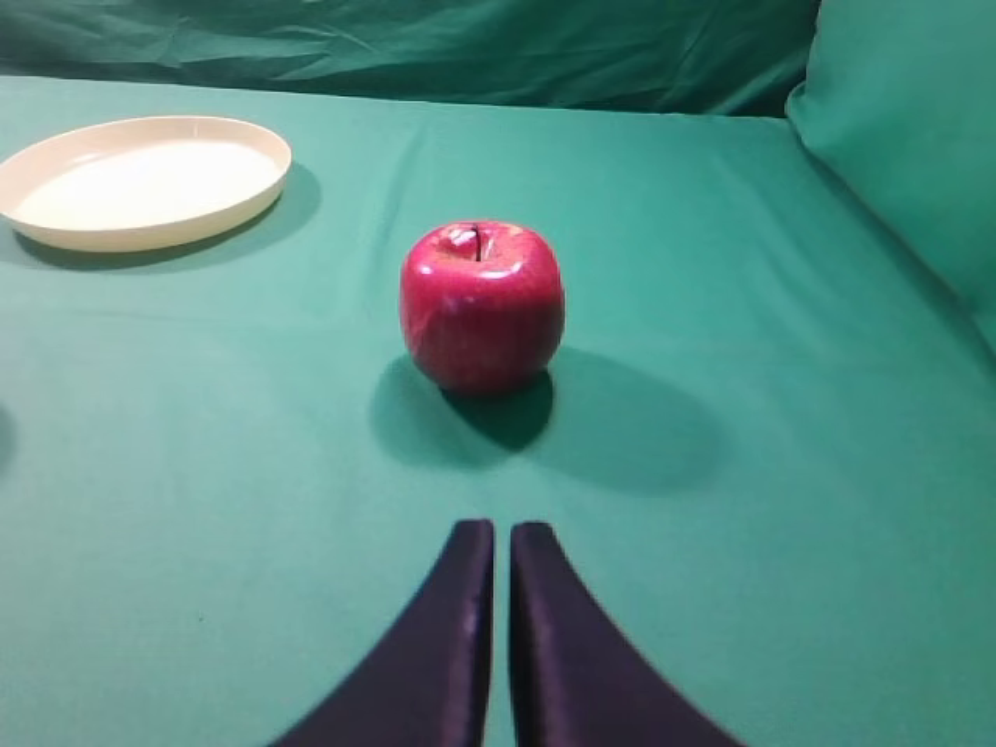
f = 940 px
width of the apple at x=481, y=304 (cm)	6.1
measured depth of the yellow plate at x=156, y=238 (cm)	46.4
point-to-point distance the yellow plate at x=156, y=238–the apple at x=481, y=304 (cm)	21.1
the apple at x=481, y=304 camera range (cm)	33.2
